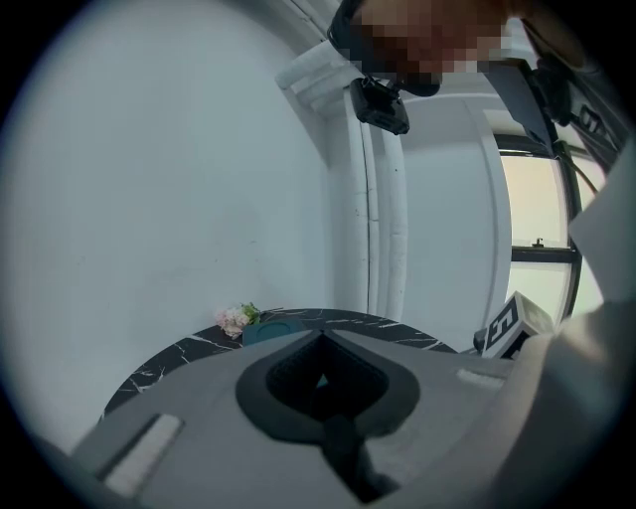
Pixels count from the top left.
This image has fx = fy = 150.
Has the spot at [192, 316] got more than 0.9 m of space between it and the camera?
no
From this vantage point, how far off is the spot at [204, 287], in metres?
0.411 m
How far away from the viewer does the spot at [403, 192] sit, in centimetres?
60.0 cm
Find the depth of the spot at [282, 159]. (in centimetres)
66.2 cm
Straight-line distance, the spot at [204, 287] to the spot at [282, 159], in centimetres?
66.3 cm
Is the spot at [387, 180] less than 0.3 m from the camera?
no
